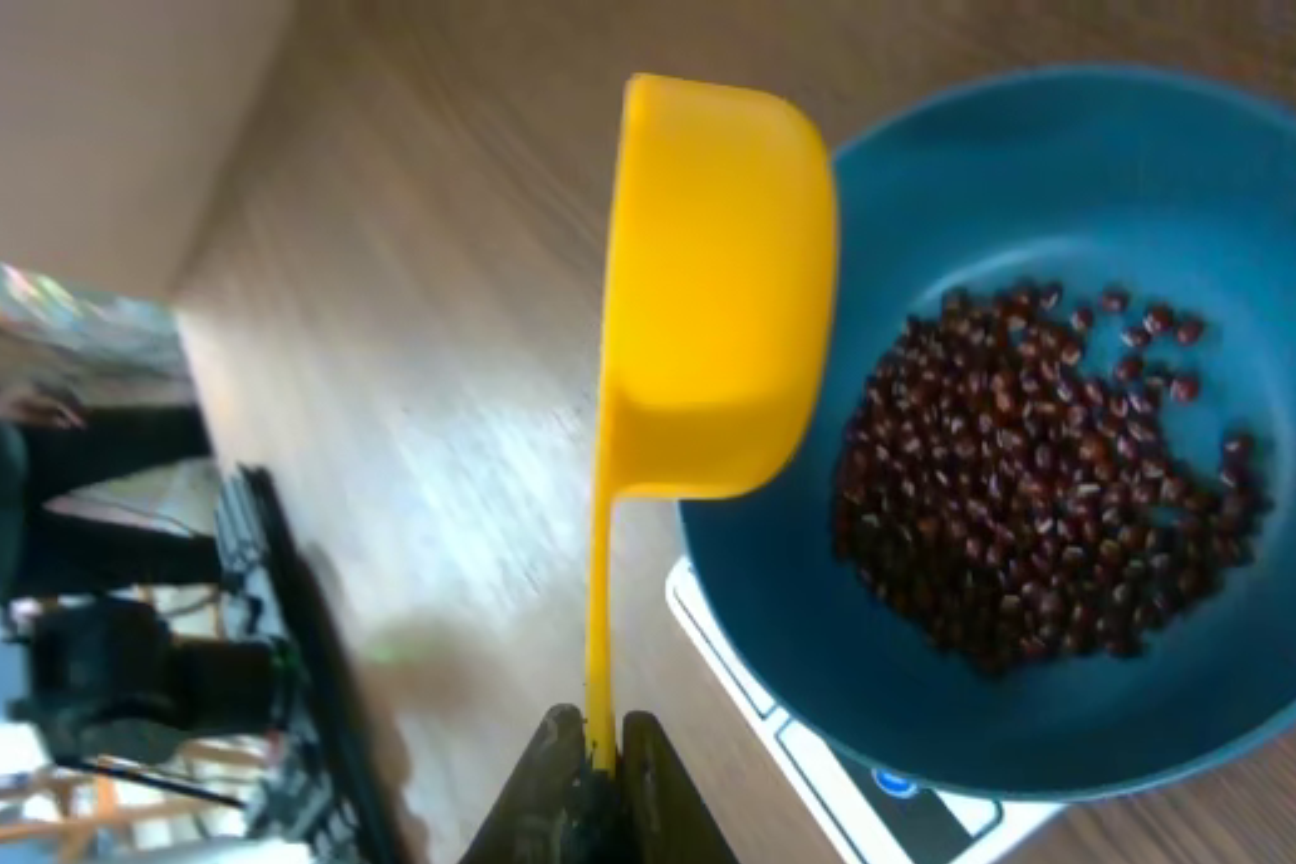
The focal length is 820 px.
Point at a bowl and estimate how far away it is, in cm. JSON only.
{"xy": [1091, 177], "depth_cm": 20.6}
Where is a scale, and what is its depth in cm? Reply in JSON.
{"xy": [918, 837], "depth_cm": 26.3}
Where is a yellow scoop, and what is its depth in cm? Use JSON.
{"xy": [724, 222], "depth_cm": 10.5}
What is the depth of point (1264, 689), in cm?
16.0
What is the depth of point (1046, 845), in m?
0.254
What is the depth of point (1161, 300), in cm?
22.0
